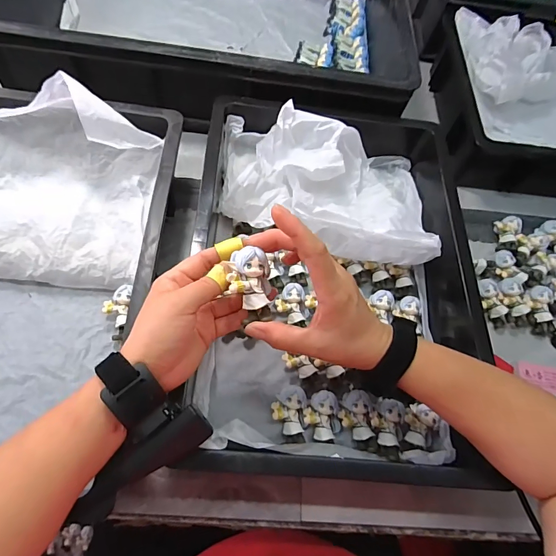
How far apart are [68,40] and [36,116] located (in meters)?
0.103

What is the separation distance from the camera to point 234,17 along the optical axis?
27.36 inches

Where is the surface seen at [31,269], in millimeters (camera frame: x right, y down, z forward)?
(-279, -8, 392)

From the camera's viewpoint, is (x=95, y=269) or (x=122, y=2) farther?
(x=122, y=2)

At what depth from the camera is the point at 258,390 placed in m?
0.399

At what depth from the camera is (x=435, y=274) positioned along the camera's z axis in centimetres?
47.8

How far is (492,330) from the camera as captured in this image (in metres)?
0.481

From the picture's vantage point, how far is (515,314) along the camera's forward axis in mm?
483

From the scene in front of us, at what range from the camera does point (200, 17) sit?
67.9cm

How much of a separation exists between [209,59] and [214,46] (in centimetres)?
23.3

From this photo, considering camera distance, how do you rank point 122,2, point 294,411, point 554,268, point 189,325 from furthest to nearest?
point 122,2 > point 554,268 > point 294,411 > point 189,325

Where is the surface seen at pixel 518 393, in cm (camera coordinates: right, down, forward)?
(18.6, 9.2, 29.3)

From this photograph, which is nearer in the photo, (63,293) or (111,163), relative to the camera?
(63,293)

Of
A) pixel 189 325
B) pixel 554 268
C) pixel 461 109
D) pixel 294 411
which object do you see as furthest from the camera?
pixel 461 109

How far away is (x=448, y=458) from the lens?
0.362 metres

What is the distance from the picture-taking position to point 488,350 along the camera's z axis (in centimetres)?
37.4

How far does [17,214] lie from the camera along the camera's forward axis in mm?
394

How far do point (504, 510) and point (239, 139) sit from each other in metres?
0.530

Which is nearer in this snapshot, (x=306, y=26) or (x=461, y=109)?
(x=461, y=109)

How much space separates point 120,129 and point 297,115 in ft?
0.705

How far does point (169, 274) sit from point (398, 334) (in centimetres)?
20.6

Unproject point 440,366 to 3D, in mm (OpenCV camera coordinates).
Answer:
(130, 74, 304)

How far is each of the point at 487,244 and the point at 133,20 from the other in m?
0.689
